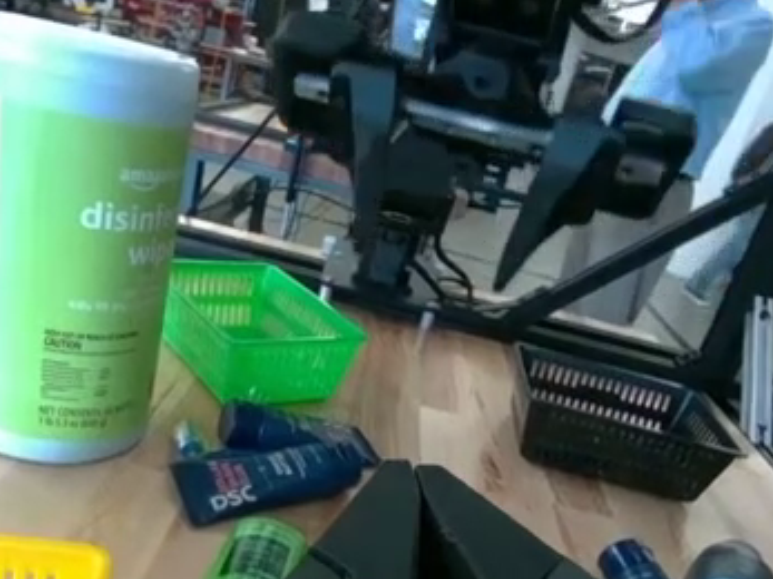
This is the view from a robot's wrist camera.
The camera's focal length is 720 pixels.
Question: which direction does the green basket located at 279,361 need to go to line up with the gripper, right or left as seen in the picture?
Answer: right

Question: To bring the green basket located at 279,361 over to the green bottle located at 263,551, does the robot need to move it down or up in the image?
Answer: down

Question: Which direction must the green bottle be moved, horizontally, to be centred in the photograph?
Answer: right

Question: Relative to the camera, is the green bottle closer or farther than the green basket located at 279,361?
Answer: closer

